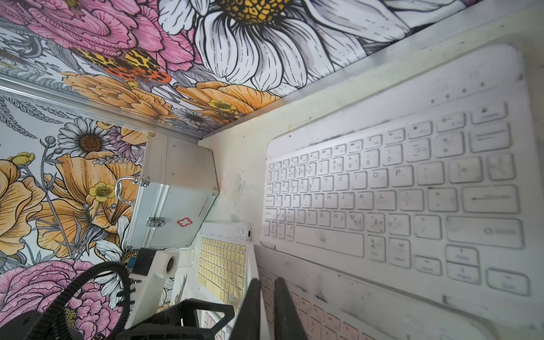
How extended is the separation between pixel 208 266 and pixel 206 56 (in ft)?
1.27

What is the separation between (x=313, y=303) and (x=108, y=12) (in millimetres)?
375

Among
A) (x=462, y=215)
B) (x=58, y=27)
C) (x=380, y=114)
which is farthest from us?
(x=58, y=27)

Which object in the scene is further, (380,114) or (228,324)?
(228,324)

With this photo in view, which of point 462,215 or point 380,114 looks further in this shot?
point 380,114

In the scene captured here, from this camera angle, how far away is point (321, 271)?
19.6 cm

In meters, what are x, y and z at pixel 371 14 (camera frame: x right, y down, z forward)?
(0.090, -0.132, 0.165)

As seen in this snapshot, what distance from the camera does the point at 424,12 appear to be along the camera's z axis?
15.8 cm

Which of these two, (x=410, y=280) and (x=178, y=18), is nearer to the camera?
(x=410, y=280)

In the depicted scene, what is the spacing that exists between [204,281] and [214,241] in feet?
0.32

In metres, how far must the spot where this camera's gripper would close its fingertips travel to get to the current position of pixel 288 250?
0.15

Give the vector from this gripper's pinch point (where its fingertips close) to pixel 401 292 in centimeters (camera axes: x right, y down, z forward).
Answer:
(10.1, 3.0, 4.8)

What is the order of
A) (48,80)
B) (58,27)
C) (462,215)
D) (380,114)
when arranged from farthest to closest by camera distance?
(48,80) → (58,27) → (380,114) → (462,215)

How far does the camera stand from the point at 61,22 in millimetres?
244

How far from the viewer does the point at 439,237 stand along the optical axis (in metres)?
0.13

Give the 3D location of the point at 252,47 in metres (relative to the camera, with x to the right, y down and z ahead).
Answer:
(-0.017, -0.144, 0.225)

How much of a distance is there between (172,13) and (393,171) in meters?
0.26

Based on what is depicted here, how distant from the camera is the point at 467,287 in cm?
11.5

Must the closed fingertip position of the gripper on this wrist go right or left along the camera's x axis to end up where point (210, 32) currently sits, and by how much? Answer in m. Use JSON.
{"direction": "left", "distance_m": 0.064}

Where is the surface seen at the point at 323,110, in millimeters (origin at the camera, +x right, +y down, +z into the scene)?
(69, -77, 233)

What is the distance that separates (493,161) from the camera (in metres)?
0.11

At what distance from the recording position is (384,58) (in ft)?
0.62

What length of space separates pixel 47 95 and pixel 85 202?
0.28 metres

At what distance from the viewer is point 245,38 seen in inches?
8.48

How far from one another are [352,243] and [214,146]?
45.8 centimetres

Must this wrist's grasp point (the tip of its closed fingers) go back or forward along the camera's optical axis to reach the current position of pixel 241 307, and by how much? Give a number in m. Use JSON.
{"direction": "back", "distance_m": 0.021}

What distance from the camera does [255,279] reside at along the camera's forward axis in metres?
0.09
